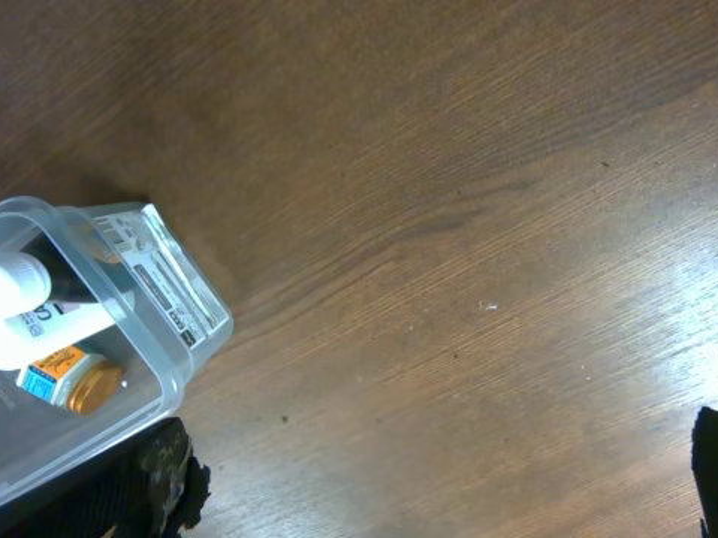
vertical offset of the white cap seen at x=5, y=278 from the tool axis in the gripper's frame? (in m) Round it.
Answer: Shift 0.03 m down.
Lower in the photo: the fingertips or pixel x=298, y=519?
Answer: In the photo, pixel x=298, y=519 appears lower than the fingertips.
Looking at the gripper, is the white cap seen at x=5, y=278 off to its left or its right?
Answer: Easy: left.
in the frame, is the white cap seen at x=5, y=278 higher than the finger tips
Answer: Yes.
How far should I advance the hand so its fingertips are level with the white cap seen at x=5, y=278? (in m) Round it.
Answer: Roughly 0.13 m ahead of the tips.
